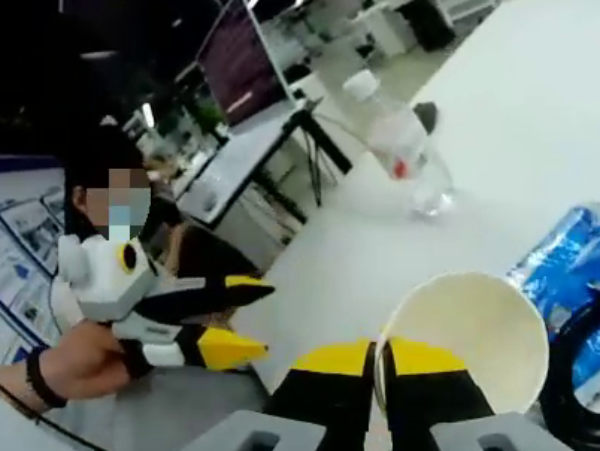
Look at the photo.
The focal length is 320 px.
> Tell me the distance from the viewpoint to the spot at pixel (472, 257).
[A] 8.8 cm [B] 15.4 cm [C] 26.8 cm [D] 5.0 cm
[C]
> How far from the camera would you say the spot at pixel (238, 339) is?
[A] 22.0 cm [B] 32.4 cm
[A]
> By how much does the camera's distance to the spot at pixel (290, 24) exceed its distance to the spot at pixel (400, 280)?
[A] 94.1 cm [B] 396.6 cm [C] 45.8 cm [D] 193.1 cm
[B]
